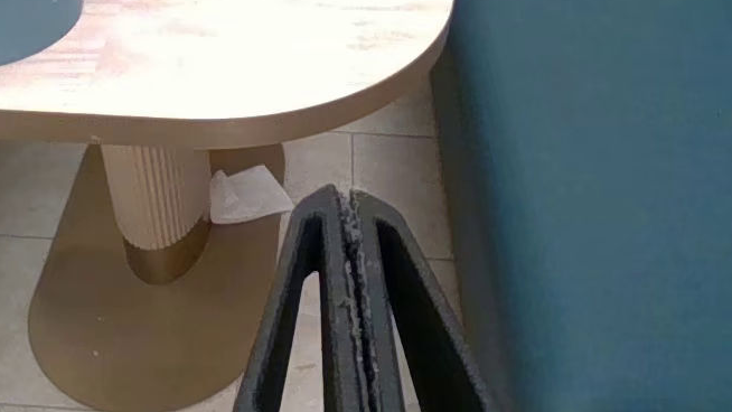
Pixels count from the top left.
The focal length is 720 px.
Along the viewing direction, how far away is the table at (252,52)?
389 mm

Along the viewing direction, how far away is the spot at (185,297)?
1162 mm

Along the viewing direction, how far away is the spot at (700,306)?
685 mm

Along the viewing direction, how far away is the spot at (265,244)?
1256 mm

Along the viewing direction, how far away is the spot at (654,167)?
814 mm

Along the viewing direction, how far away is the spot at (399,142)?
1520 mm

